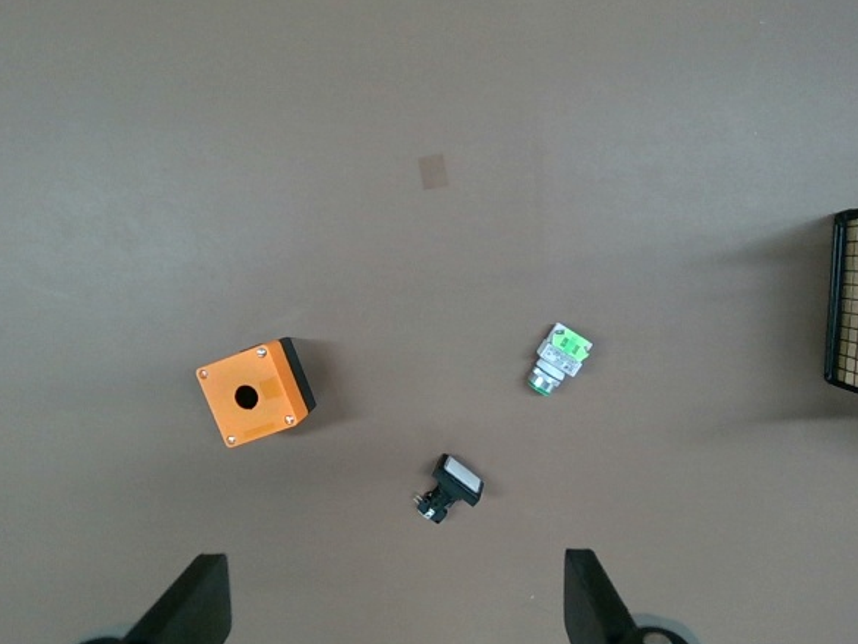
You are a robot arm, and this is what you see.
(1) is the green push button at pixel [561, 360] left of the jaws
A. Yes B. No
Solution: B
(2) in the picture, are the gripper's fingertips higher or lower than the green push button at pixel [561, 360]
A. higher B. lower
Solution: B
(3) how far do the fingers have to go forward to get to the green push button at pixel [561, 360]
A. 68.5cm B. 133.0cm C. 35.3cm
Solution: C
